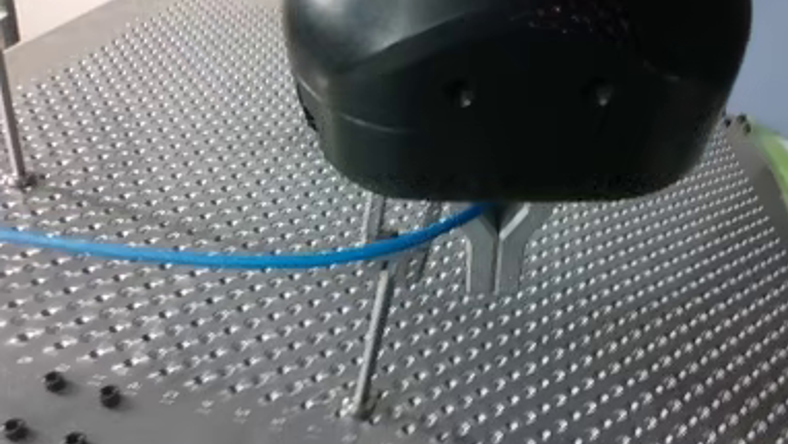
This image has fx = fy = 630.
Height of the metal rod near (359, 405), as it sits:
0.101 metres
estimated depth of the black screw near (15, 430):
0.303 metres
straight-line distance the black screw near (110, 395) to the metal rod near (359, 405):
0.129 metres
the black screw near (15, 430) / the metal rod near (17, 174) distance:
0.220 metres
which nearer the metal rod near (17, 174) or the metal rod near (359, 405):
the metal rod near (359, 405)
